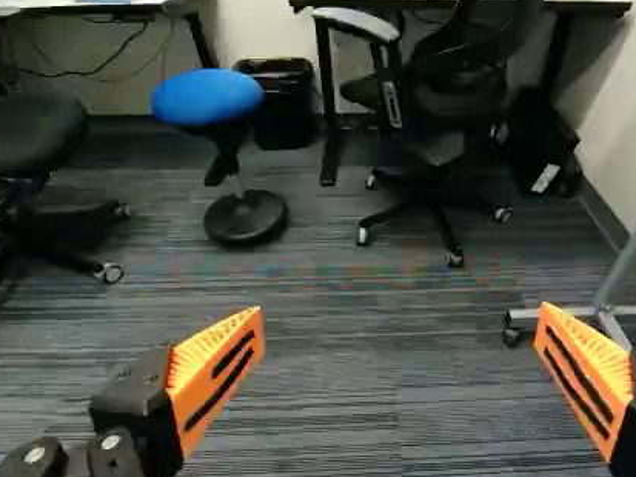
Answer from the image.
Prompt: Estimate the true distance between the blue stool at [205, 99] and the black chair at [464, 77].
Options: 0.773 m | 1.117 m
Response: 0.773 m

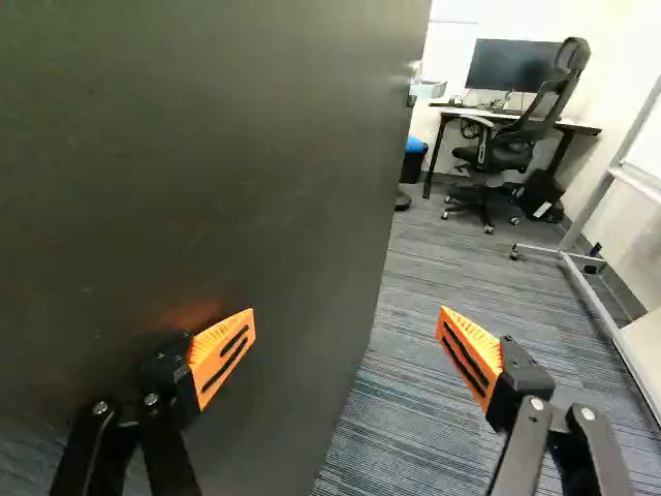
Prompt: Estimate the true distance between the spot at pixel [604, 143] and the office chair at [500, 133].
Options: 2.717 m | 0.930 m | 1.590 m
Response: 0.930 m

